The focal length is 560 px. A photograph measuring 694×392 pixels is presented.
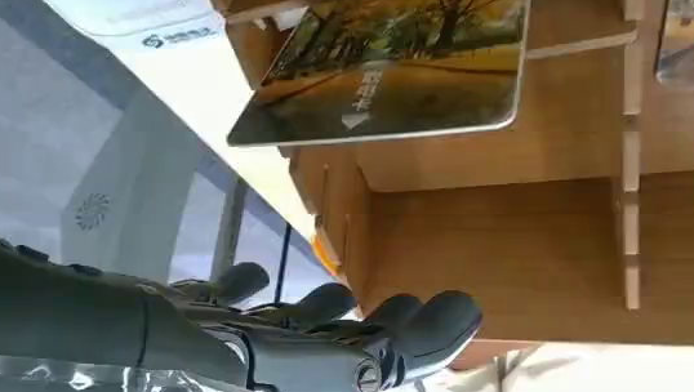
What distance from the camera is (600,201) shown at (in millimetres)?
226

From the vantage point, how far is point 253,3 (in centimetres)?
13.8

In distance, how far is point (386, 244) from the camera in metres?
0.250

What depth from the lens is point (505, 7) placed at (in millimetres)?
108

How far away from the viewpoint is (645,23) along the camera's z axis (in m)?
0.164

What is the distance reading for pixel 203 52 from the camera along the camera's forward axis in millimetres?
302

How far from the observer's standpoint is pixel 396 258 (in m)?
0.245

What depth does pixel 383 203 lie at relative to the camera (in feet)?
0.851

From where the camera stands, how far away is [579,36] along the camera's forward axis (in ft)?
0.417
